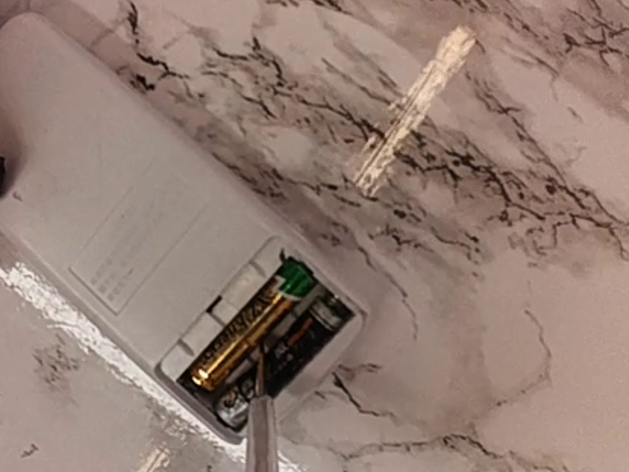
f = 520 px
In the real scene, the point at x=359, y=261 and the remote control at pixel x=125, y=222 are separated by sixty-two millimetres, point to point.
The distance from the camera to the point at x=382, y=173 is one hundred forty millimetres.
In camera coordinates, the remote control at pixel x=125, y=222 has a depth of one hundred twenty-three millimetres.
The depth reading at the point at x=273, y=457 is one hundred three millimetres.
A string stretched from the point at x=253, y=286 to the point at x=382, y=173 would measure forty-six millimetres.
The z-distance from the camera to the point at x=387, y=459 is one hundred forty-three millimetres.
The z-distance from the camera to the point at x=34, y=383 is one hundred forty-five millimetres.
